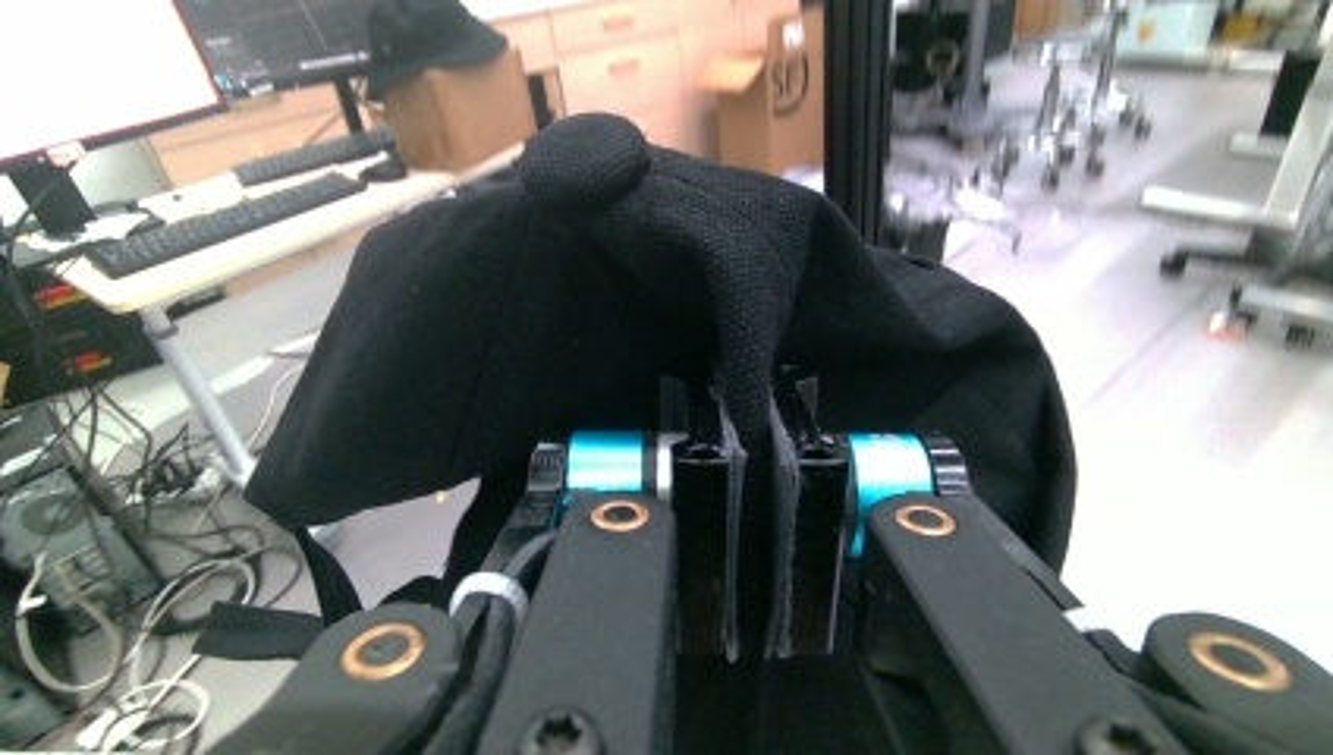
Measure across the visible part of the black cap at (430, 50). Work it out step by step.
Actual span ~ 23.4 cm
Edges: (372, 50), (501, 50)
Apparent span = 501 - 372 = 129 px
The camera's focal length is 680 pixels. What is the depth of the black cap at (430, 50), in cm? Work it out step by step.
Distance from the camera = focal length * actual span / apparent span = 680 * 23.4 / 129 = 123.3 cm
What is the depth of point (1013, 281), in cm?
209.8
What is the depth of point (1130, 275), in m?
2.06
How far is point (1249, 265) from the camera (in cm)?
198.7
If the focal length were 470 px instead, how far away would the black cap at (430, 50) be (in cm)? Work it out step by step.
Distance from the camera = focal length * actual span / apparent span = 470 * 23.4 / 129 = 85.3 cm
